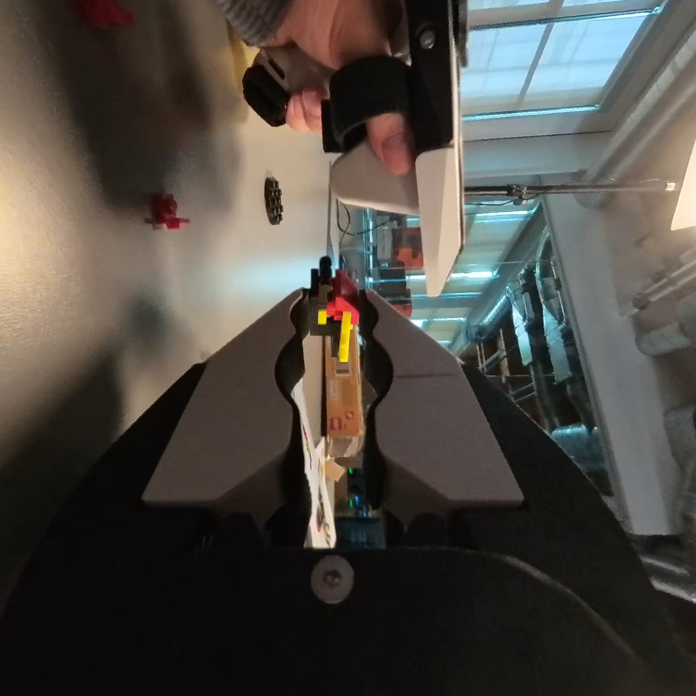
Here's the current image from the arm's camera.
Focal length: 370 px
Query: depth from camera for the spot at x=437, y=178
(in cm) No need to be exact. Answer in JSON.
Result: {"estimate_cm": 15}
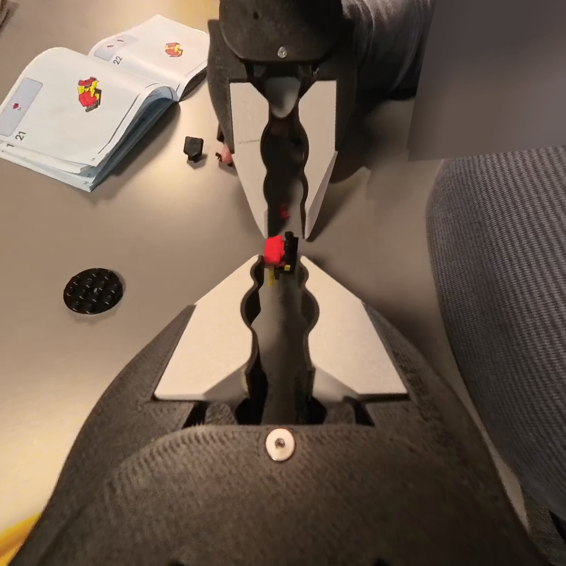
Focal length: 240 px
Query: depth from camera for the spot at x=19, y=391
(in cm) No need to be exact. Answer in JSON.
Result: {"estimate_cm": 13}
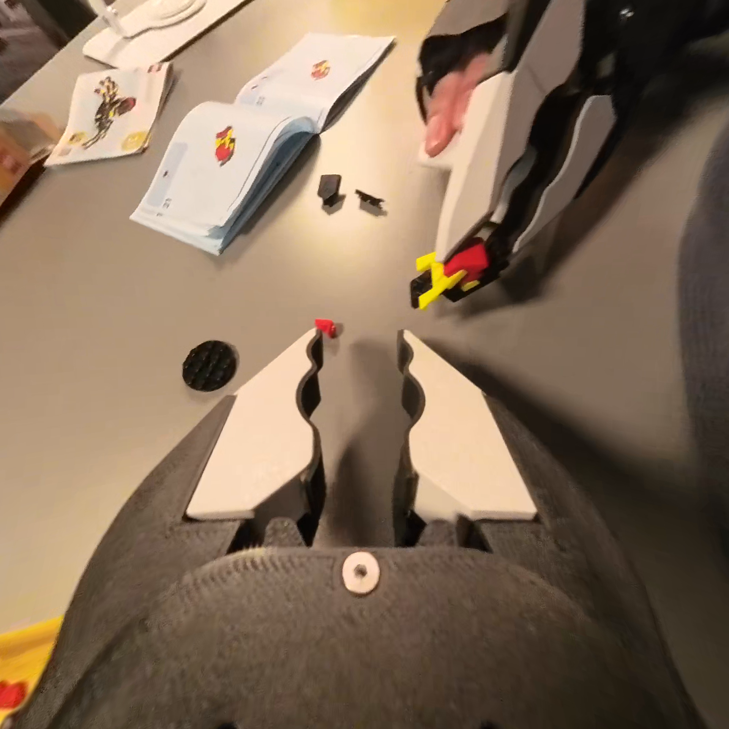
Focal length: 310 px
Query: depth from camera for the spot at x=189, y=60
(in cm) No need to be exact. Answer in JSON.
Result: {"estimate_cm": 34}
